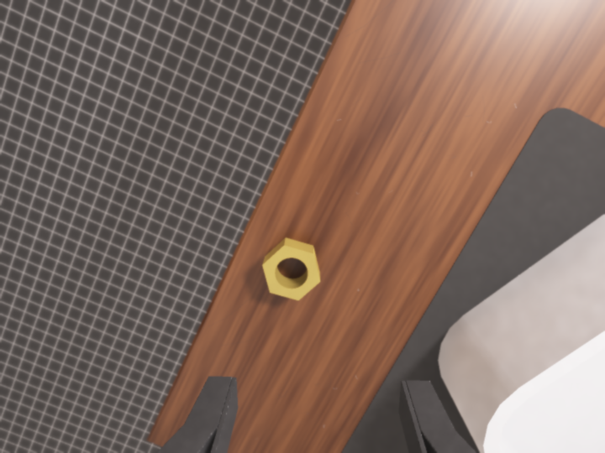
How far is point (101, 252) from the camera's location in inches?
48.63

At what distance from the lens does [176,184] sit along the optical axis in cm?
118.4

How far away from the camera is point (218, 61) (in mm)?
1104

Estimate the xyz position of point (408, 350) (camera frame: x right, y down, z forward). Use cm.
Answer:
(7.2, 8.5, 29.7)

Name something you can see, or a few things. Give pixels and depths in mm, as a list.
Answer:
- nut [287, 283]: 276 mm

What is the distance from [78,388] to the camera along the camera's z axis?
4.419 feet

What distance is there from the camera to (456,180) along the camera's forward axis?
0.882 feet

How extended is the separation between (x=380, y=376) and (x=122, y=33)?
110.4 cm

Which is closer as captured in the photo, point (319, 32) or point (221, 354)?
point (221, 354)

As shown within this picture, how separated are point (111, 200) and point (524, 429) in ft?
3.74

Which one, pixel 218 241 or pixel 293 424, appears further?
pixel 218 241

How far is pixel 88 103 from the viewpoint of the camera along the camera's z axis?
1.13 m

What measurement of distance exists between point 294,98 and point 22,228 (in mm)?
840

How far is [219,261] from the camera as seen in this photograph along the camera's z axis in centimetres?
123.8

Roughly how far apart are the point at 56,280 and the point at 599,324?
135.5cm

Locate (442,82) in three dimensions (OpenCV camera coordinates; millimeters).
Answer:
(82, -84, 255)

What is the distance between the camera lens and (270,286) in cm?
26.9

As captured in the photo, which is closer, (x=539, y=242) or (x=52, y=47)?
(x=539, y=242)
